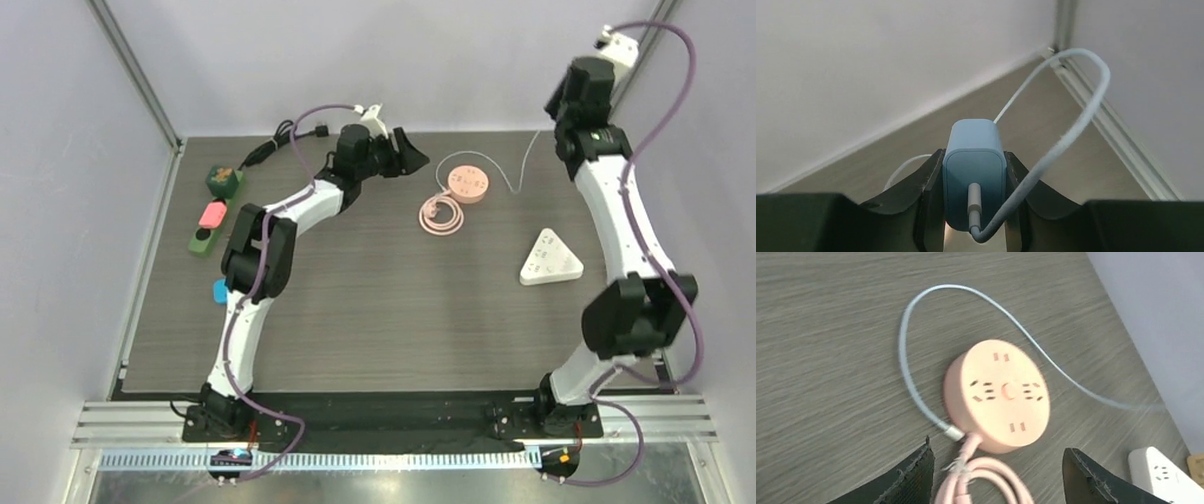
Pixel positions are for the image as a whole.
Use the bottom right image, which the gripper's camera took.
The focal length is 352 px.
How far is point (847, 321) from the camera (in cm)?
26.6
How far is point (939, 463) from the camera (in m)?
0.278
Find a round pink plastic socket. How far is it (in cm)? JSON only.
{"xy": [997, 395], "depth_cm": 30.1}
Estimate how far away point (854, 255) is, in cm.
28.8
